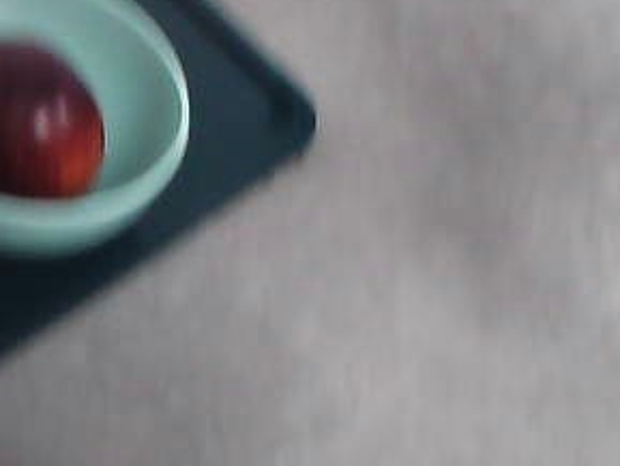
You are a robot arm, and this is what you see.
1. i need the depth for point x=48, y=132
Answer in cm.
Approx. 37 centimeters
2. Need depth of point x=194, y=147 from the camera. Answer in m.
Approx. 0.46 meters
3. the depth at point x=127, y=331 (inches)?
Approx. 16 inches
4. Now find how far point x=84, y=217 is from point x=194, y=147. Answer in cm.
Approx. 12 centimeters
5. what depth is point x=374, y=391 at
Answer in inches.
Approx. 16 inches
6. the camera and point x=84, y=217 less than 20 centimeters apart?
No
